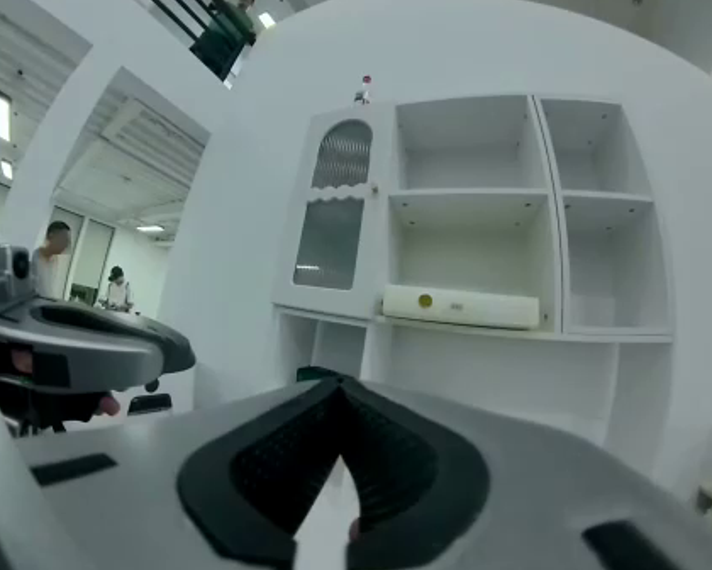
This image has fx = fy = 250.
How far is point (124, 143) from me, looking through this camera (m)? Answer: 1.715
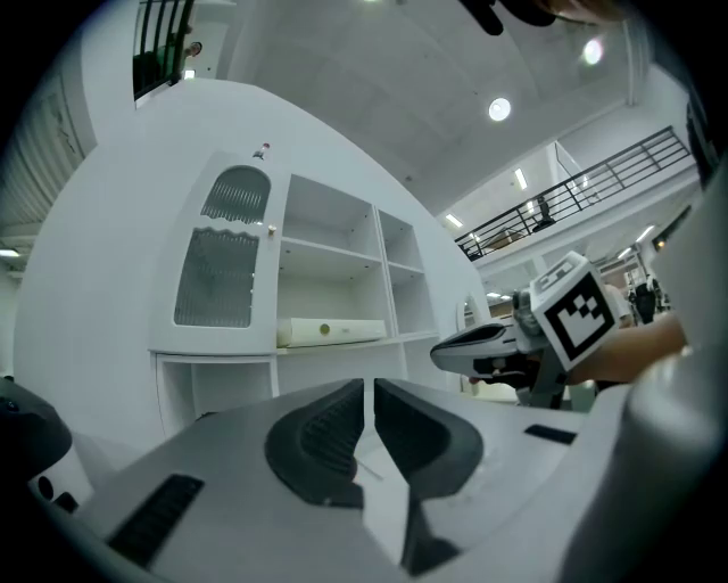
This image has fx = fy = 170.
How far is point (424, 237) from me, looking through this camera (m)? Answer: 1.545
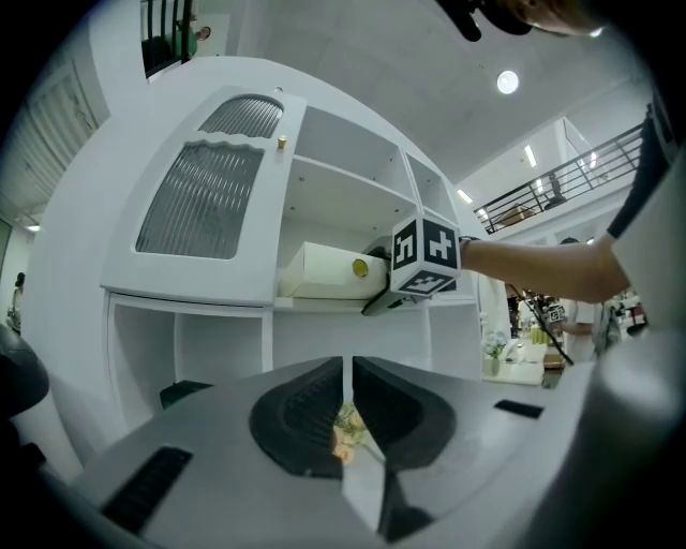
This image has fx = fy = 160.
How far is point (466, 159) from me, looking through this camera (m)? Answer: 3.477
